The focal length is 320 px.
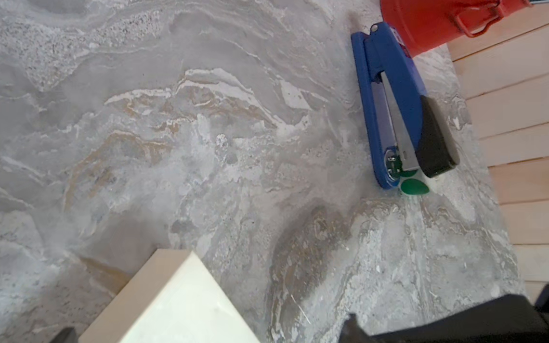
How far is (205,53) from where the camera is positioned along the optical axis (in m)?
0.211

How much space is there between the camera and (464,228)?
475mm

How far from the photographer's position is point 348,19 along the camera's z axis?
359 mm

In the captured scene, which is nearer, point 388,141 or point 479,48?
point 388,141

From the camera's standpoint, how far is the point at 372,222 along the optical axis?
0.323 m

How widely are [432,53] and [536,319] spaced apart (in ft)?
1.366

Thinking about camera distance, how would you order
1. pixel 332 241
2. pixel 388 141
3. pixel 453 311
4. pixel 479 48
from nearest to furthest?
pixel 332 241
pixel 388 141
pixel 453 311
pixel 479 48

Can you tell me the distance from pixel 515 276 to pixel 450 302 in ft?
0.798

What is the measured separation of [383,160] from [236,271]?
0.649ft

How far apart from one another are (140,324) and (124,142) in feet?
0.283

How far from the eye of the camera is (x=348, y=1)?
367mm

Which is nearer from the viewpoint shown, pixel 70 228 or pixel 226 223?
pixel 70 228

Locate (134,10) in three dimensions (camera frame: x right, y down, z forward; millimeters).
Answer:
(-84, -90, 177)

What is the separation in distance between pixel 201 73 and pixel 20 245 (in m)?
0.137

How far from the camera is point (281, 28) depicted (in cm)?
27.5

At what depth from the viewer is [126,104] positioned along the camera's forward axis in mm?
165

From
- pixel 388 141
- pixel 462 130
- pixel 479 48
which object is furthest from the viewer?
pixel 479 48

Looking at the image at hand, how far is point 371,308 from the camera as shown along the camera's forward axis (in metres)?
0.297

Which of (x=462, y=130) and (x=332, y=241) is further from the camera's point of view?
(x=462, y=130)

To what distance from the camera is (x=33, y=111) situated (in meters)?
0.131

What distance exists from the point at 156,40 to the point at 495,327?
221 mm

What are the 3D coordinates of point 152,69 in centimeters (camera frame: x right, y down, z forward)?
(-7.2, -5.7, 18.0)

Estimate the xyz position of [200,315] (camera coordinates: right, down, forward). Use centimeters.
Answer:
(-3.3, 5.9, 14.1)
